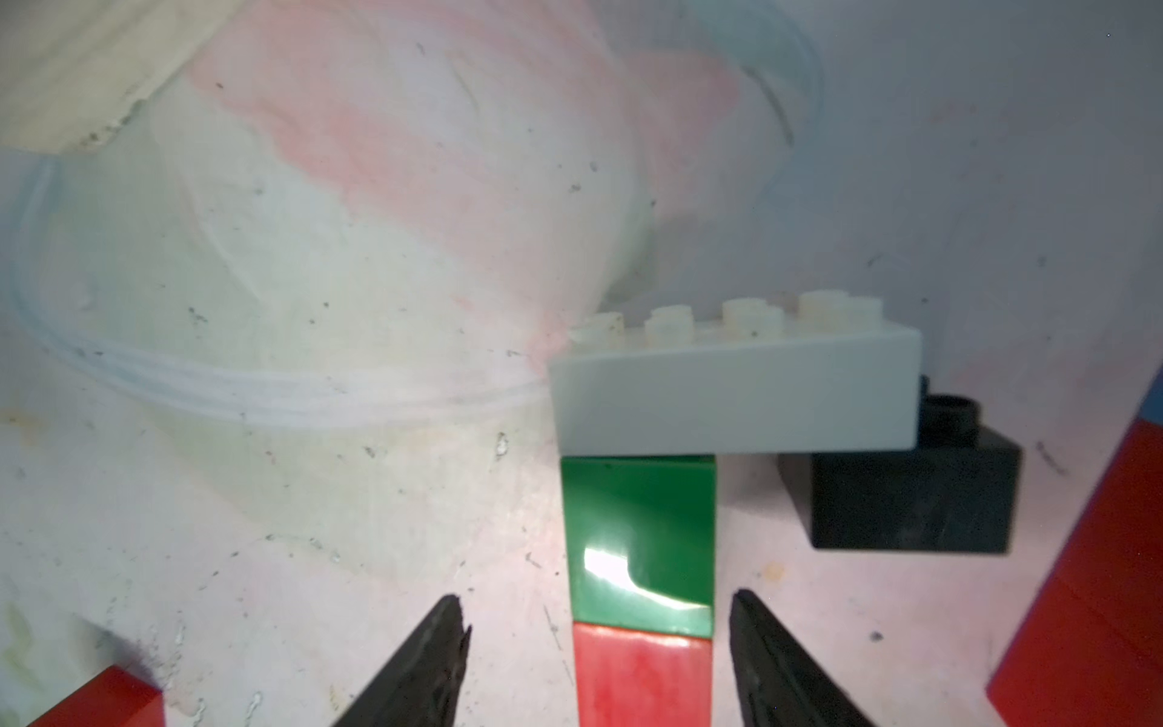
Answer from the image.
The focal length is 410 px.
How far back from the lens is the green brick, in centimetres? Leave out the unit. 8.2
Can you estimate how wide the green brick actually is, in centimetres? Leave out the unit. 3.0
